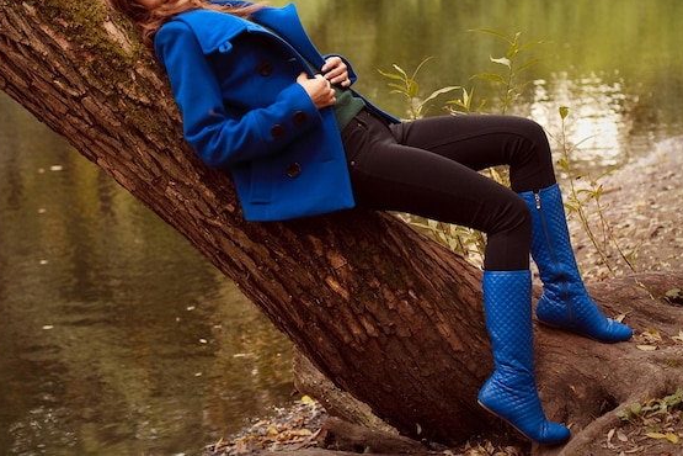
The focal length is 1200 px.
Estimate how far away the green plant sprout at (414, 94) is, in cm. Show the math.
Opposite edges: (392, 64), (425, 111)
Actual size ≈ 22.5 cm
Size in pixels = sqrt((425 - 392)^2 + (111 - 64)^2) = 57 px
Depth = focal length * actual size / size in pixels = 1200 * 22.5 / 57 = 473.7 cm
